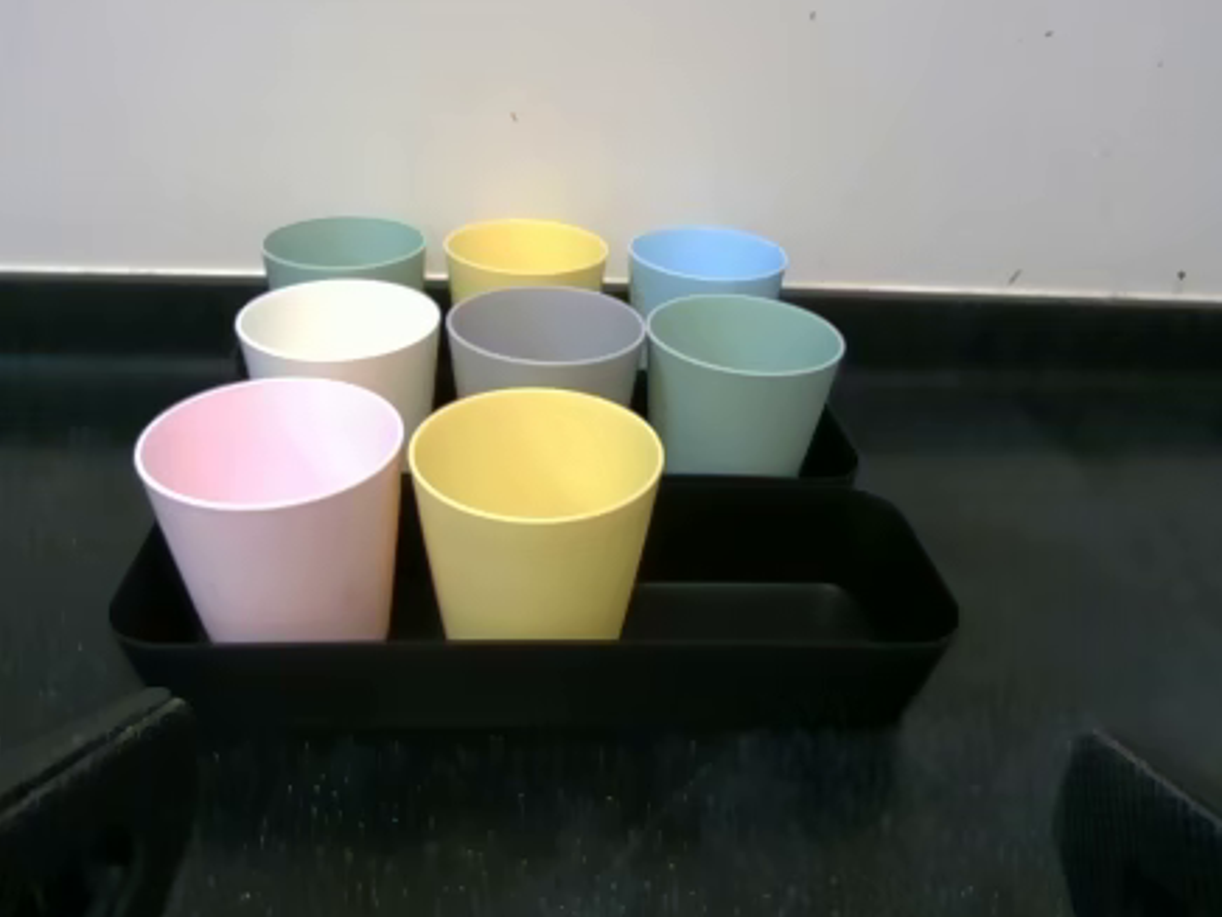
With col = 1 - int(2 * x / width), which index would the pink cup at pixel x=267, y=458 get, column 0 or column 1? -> Column 1.
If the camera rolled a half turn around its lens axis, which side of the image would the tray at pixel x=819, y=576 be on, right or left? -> Left.
